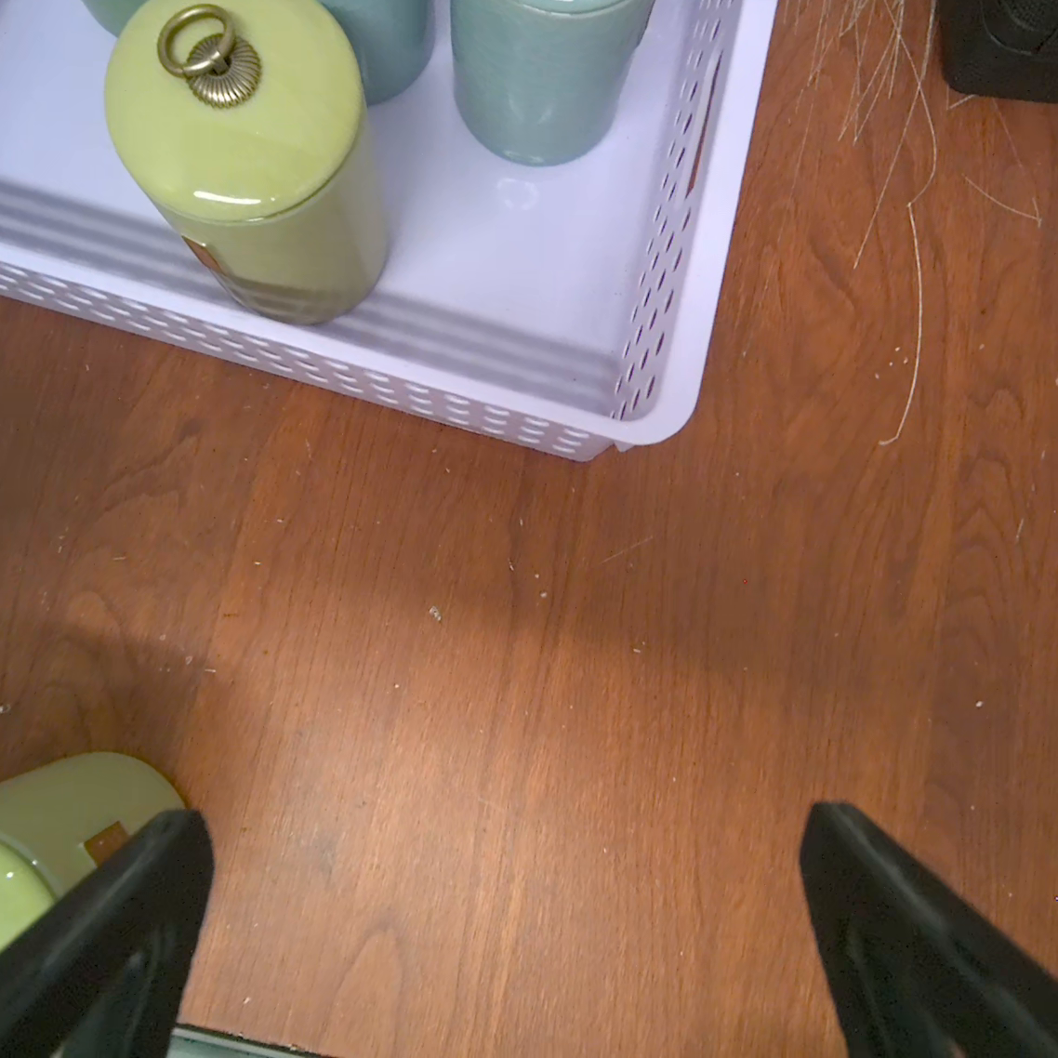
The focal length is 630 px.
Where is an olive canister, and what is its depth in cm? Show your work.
Position in the image: (238, 125)
Edges: (131, 174), (368, 127)
Apparent size = √((368 - 131)² + (174 - 127)²) = 242 px
Actual size ≈ 7.2 cm
Depth = focal length × actual size / apparent size = 630 × 7.2 / 242 = 18.7 cm
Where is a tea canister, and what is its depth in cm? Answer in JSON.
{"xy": [548, 6], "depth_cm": 21.1}
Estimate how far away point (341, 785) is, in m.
0.248
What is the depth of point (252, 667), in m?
0.252
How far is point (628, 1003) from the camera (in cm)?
24.4
